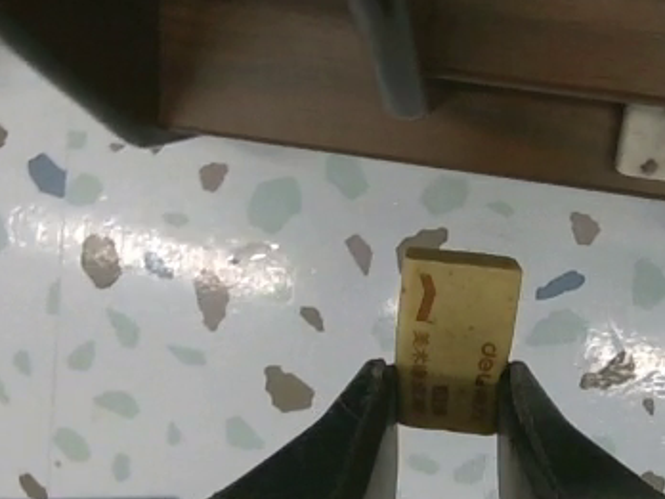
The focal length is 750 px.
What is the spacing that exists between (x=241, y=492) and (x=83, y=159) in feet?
0.668

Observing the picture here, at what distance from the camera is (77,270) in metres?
0.276

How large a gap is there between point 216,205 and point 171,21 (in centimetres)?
7.3

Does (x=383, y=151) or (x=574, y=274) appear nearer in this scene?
(x=383, y=151)

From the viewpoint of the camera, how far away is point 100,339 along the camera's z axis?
28.0 cm

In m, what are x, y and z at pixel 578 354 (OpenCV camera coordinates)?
(0.080, 0.034, 0.235)

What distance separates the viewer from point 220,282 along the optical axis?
0.862 feet

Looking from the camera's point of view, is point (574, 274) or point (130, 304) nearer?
point (574, 274)

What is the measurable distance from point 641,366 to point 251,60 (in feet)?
0.493

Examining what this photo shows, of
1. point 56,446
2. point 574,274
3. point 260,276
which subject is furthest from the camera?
point 56,446

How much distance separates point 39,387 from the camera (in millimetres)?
291

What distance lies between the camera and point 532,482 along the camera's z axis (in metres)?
0.086

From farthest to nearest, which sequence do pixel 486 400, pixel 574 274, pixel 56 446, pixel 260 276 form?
pixel 56 446 > pixel 260 276 > pixel 574 274 > pixel 486 400

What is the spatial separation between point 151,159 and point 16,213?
0.179 feet

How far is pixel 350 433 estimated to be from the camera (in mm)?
103

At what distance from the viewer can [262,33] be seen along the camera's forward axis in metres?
0.192

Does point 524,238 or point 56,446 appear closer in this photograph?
point 524,238

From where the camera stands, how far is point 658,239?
0.221 meters

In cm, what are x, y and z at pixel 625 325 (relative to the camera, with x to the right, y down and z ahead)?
(9.3, 2.4, 22.9)

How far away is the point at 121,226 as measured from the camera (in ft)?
0.880

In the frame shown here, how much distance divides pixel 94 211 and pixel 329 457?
196 millimetres

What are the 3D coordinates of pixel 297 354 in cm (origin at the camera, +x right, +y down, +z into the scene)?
(-1.2, 3.6, 26.1)

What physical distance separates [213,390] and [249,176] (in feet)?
0.254
